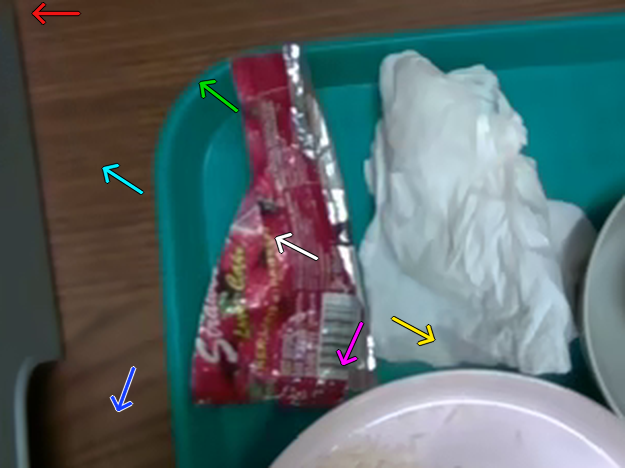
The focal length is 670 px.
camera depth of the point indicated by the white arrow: 0.264m.
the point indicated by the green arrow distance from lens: 0.271m.
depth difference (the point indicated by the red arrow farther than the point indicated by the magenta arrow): 0.052m.
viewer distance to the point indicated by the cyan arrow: 0.291m.
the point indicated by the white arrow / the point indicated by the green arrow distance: 0.067m.
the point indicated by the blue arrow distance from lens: 0.275m.
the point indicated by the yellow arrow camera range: 0.257m.
